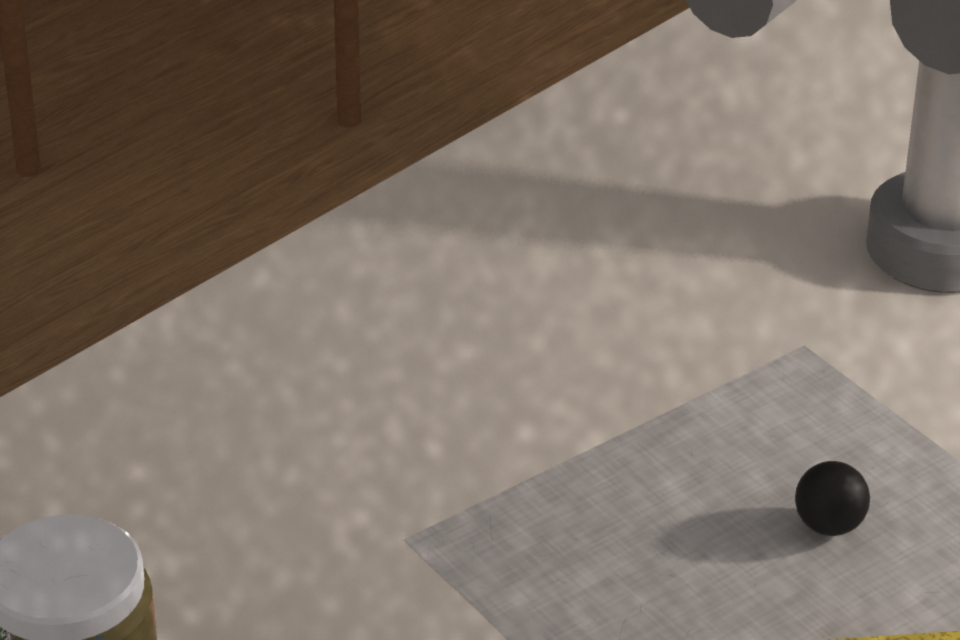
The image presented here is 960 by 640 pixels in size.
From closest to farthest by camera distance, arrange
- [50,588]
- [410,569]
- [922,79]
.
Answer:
[50,588]
[410,569]
[922,79]

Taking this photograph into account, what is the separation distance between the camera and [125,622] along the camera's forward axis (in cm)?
120.6

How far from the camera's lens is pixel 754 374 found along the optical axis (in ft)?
5.065

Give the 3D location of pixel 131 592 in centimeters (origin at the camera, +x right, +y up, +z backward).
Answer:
(-15.6, -12.2, -120.1)

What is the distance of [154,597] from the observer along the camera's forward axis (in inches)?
54.90

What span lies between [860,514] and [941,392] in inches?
5.74

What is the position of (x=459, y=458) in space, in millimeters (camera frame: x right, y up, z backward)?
(-11, -77, -1484)

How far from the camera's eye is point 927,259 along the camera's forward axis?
1591 millimetres

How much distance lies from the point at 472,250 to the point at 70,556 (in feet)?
1.586

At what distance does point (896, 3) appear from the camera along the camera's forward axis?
4.983 ft

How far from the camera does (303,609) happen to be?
1388 mm

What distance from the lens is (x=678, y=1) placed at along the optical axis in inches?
133.70

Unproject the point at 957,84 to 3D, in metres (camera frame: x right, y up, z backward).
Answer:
(0.274, 0.135, -1.537)

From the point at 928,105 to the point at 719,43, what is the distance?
297mm

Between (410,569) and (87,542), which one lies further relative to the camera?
(410,569)

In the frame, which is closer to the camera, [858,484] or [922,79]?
[858,484]

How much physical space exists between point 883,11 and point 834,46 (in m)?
0.061

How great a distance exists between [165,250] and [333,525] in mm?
1561

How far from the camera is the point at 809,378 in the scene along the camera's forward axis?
1.541 meters

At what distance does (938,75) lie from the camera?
5.053ft

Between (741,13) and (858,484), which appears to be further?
(741,13)

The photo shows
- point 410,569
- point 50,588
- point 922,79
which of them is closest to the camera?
point 50,588

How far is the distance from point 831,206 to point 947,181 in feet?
0.378
